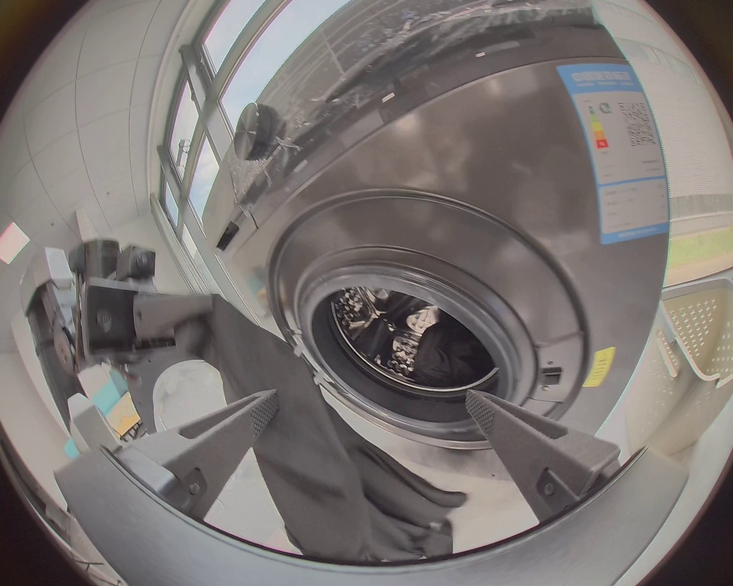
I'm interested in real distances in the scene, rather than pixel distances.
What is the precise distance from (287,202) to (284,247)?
2.48 inches

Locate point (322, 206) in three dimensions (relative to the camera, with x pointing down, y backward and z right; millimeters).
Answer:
(-79, -171, -41)

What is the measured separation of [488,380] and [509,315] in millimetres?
193

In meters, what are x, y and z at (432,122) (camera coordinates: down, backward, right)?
(-0.104, -0.094, 0.040)

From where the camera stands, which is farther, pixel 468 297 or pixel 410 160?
pixel 468 297

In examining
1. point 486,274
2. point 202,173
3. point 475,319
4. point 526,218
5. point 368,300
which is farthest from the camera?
point 202,173

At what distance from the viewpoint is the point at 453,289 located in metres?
0.159

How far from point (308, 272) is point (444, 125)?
0.206 metres

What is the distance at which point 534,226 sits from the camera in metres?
0.098

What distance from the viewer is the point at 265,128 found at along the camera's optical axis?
13.7 centimetres

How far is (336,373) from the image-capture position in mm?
367

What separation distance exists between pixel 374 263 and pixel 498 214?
0.368 ft

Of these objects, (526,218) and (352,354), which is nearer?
(526,218)

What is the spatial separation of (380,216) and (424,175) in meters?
0.049

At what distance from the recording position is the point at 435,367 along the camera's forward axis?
40.6 cm

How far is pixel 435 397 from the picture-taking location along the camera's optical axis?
0.352 m

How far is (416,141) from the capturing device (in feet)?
0.347

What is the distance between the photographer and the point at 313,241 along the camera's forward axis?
206mm

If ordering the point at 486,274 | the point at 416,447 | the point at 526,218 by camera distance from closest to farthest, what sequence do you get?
the point at 526,218 < the point at 486,274 < the point at 416,447

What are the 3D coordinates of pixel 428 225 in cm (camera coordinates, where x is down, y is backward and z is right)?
(-5.0, -14.0, 4.6)

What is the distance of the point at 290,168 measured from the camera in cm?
15.5

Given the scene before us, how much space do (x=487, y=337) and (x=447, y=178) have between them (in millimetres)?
138

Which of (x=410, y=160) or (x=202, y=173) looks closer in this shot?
(x=410, y=160)
